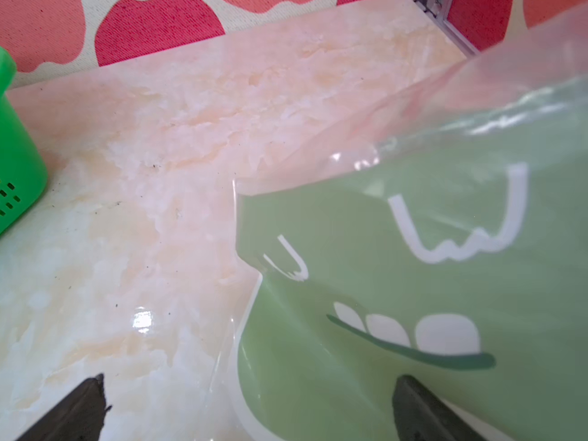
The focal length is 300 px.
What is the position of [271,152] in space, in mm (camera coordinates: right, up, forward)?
(-20, 53, 254)

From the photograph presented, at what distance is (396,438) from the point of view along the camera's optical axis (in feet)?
0.475

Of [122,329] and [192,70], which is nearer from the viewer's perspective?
[122,329]

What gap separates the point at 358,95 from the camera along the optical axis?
290mm

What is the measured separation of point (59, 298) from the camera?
0.185 metres

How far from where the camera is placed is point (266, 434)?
146 millimetres

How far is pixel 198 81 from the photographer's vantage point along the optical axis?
32.3 cm

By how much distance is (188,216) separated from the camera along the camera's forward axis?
0.726 feet

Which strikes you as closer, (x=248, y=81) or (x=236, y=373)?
(x=236, y=373)

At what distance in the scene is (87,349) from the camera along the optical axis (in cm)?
16.7

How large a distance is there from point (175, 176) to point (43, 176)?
0.118m

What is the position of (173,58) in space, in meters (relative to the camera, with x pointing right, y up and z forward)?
(-0.149, 0.185, 0.354)

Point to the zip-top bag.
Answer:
(465,290)

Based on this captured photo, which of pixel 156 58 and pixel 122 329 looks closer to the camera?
pixel 122 329

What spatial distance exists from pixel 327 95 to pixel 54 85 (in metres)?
0.344

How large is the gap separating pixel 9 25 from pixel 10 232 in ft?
0.950

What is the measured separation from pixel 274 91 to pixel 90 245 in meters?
0.213

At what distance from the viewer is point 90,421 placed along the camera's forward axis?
0.259 feet
